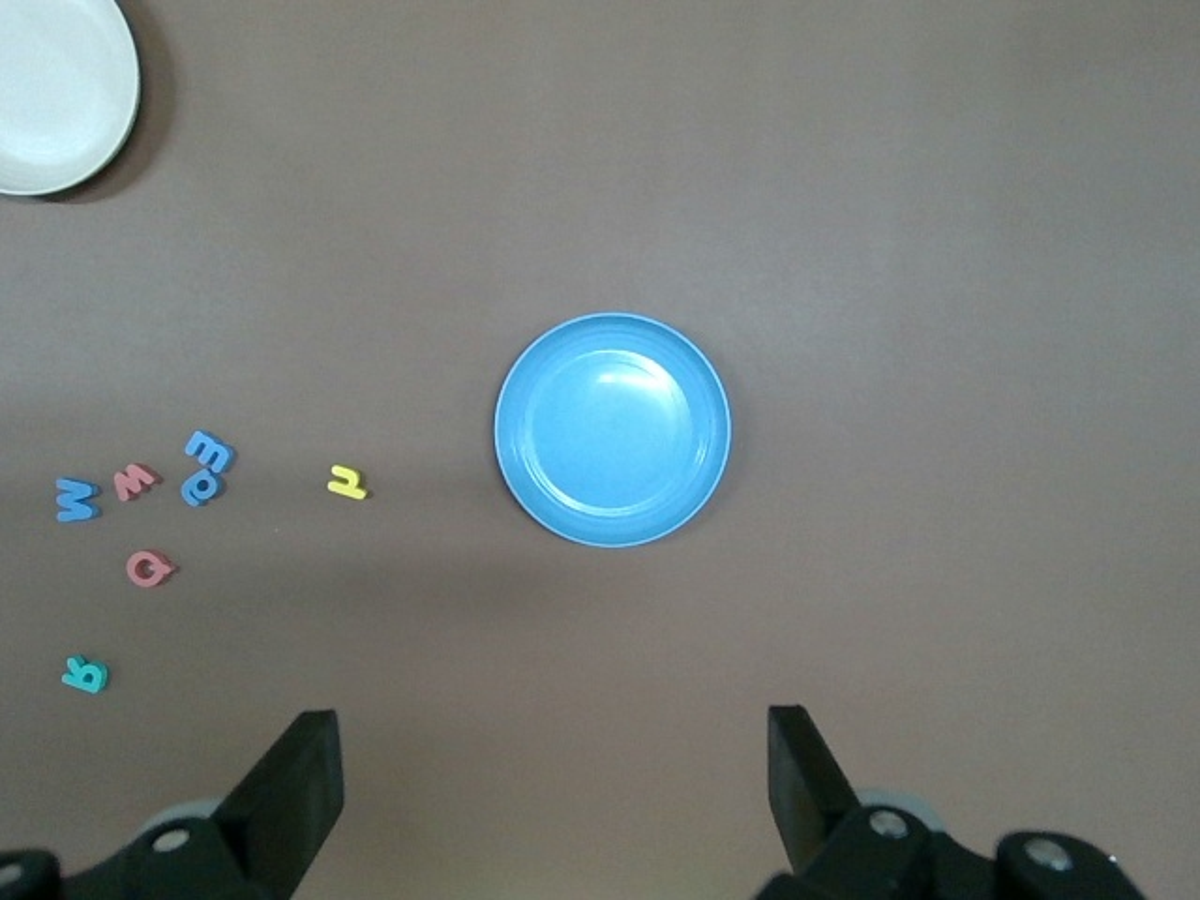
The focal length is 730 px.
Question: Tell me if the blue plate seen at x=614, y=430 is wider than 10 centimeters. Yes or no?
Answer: yes

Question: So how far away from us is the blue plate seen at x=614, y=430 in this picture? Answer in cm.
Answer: Roughly 62.8 centimeters from the viewpoint.

